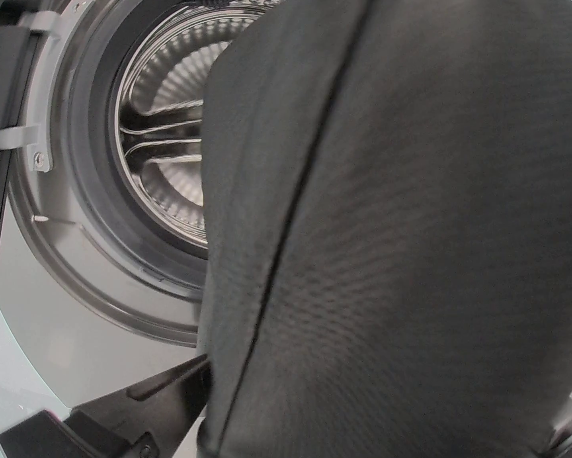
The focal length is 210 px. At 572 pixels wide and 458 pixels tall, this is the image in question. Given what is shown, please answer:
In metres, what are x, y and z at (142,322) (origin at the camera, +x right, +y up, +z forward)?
(-0.145, -0.087, 0.174)

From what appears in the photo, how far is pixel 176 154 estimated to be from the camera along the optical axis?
0.39 metres

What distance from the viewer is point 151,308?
0.18 meters

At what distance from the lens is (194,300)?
0.19m

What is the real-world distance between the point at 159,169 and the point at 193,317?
1.076 ft

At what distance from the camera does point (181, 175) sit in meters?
0.41

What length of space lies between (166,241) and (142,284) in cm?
5.1

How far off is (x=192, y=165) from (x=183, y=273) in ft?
1.01

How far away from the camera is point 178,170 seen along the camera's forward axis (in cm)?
40.5

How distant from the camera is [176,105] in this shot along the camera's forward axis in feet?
1.14

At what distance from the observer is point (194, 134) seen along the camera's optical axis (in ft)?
1.23

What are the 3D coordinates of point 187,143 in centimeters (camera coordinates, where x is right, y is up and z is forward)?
(-19.6, 16.8, 38.4)

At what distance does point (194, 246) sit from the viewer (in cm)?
22.9

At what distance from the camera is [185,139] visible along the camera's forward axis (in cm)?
37.9

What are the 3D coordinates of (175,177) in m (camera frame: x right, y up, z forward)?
(-0.228, 0.106, 0.407)
